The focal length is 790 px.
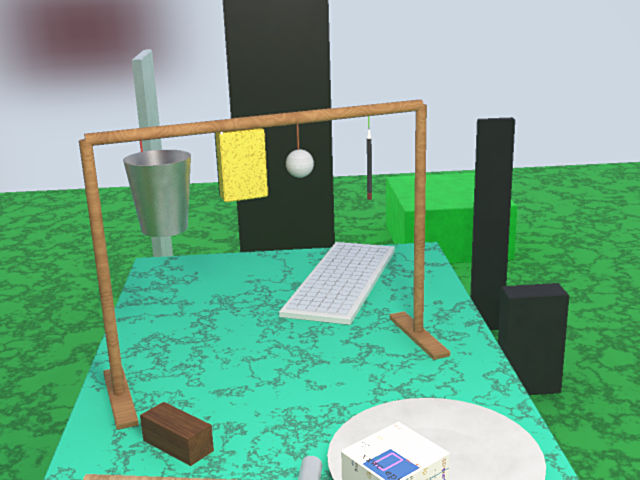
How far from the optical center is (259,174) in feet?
3.678

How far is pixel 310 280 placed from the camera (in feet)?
4.951

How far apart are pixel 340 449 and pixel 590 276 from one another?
302.4cm

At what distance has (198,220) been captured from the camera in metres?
4.722

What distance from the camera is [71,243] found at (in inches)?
173.65

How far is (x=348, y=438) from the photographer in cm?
102.5

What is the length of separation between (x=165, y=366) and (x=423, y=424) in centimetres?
42.7

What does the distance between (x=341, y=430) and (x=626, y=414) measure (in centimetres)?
192.5

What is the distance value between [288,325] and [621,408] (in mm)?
1753

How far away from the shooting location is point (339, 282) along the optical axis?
1496 mm

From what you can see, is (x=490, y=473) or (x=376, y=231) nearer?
(x=490, y=473)

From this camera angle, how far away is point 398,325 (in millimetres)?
1343

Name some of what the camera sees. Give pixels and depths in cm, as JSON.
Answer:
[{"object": "ball", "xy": [299, 163], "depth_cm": 111.9}, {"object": "sponge", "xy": [241, 164], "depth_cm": 110.7}]

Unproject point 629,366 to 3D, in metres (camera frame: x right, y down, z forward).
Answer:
(1.153, 0.471, 2.948)

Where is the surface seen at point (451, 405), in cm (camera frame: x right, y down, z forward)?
(18.1, 22.8, 108.9)

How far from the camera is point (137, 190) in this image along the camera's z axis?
1.004 metres

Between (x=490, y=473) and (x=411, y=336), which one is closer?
(x=490, y=473)

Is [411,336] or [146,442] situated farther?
[411,336]
